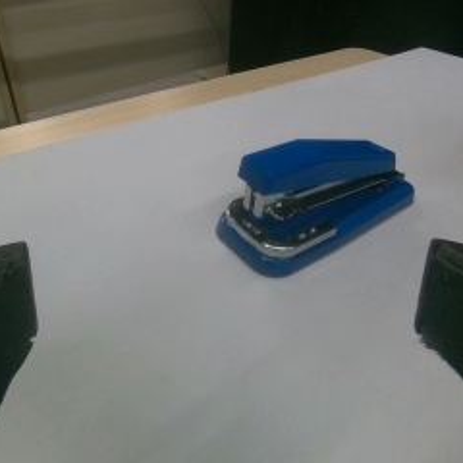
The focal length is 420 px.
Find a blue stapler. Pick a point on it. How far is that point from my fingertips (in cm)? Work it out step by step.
Where the fingertips would meet: at (219, 259), depth ≈ 11.4 cm
Blue stapler: at (326, 188), depth ≈ 24.6 cm
Ahead = object depth - fingertip depth = 24.6 - 11.4 = 13.2 cm
Right of the fingertips ≈ 7.4 cm
Down from the fingertips ≈ -3.3 cm
Straight-line distance = sqrt(ahead^2 + right^2 + down^2) = sqrt(13.2^2 + 7.4^2 + (-3.3)^2) = 15.5 cm
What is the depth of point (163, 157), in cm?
32.8
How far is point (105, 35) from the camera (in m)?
1.419
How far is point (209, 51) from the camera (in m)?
1.683
